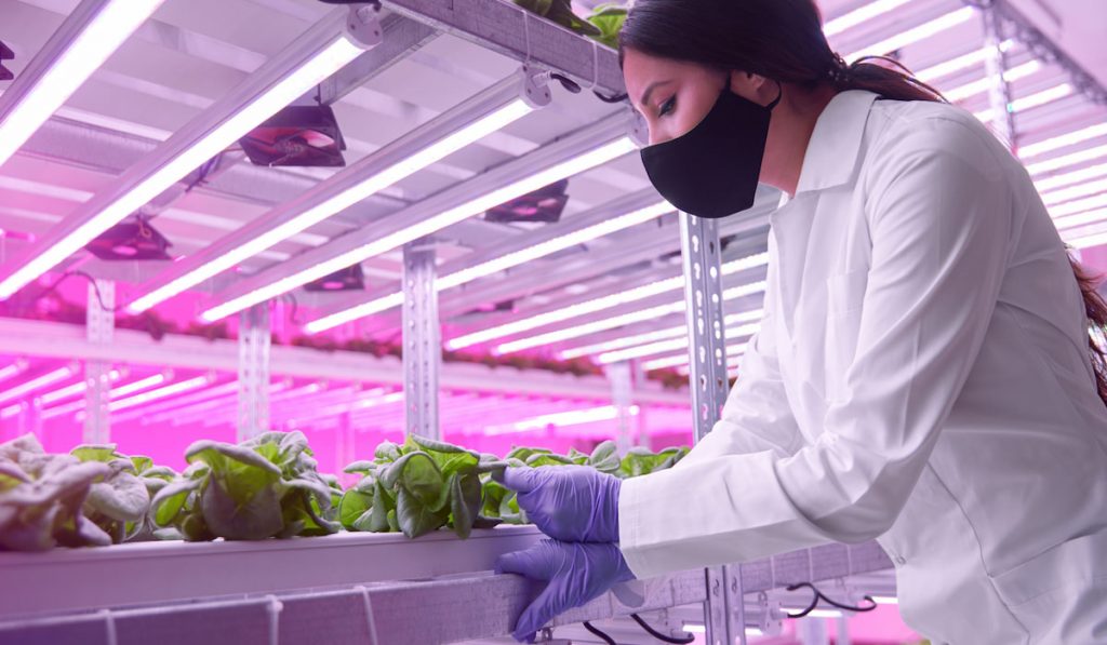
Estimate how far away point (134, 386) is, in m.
6.469
